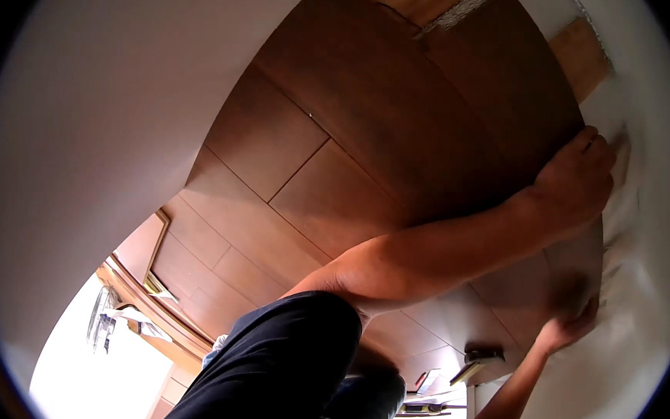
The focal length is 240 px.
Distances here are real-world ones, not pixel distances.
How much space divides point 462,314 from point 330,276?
27.1 cm

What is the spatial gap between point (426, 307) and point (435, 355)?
232mm

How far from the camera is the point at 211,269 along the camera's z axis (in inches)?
16.49

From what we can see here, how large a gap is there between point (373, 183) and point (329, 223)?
77 mm

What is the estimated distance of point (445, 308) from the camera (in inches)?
13.20

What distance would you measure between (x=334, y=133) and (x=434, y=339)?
0.42m

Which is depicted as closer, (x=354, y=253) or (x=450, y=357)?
(x=354, y=253)

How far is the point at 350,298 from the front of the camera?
22.6 cm

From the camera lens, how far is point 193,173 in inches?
11.58

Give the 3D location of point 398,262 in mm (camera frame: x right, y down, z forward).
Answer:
(60, 50, 217)

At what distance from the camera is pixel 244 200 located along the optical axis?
0.30 metres

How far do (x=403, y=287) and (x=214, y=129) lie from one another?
273 millimetres

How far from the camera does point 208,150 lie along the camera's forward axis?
267 mm

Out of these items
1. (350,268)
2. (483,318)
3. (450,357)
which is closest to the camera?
(350,268)

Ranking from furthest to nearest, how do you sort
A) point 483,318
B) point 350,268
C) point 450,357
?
point 450,357 → point 483,318 → point 350,268

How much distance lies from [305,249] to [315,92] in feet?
0.66

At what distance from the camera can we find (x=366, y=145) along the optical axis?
22.5 cm

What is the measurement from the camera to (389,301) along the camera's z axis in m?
0.22

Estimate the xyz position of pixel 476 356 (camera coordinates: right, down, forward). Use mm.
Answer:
(329, 350, 407)

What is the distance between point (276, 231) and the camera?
316 millimetres

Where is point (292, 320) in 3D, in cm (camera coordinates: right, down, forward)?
(-3.8, 9.7, 19.1)

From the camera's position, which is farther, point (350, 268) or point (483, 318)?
point (483, 318)
